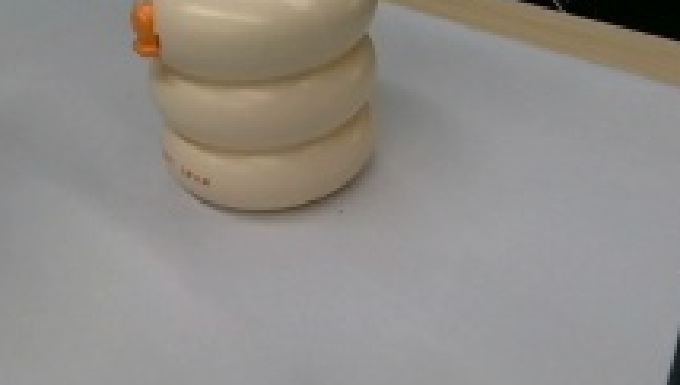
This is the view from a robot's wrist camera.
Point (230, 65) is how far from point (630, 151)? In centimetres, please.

about 19.9cm

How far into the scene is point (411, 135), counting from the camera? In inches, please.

about 14.4in

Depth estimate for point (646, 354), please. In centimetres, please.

about 24.9cm

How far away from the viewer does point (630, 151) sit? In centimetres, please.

about 34.8cm

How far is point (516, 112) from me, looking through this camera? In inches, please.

about 14.9in

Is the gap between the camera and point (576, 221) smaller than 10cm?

no

